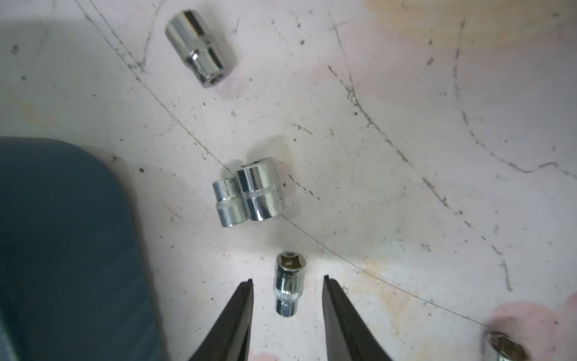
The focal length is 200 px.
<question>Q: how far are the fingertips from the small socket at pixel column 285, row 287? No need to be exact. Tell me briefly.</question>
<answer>Straight-line range from the fingertips to the small socket at pixel column 285, row 287: 12 mm.</answer>
